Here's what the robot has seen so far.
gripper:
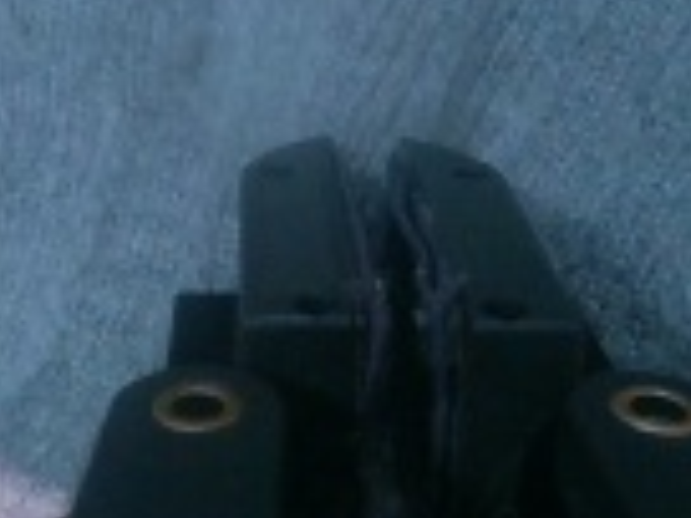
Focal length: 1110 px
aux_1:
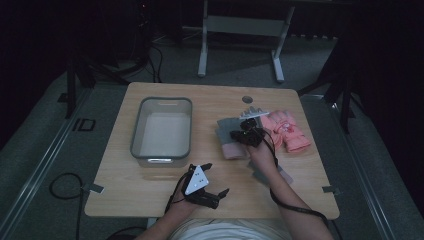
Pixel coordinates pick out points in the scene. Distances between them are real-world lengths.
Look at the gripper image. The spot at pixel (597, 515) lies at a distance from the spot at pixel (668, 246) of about 0.060 meters.
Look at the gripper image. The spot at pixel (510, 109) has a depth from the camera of 0.121 meters.
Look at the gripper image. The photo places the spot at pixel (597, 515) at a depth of 0.067 meters.
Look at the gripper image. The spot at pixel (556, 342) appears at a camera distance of 0.072 meters.
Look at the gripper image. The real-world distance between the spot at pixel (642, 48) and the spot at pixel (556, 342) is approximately 0.057 meters.
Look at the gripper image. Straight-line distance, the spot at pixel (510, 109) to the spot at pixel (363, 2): 0.020 meters.
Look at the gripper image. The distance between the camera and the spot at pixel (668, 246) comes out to 0.121 meters.
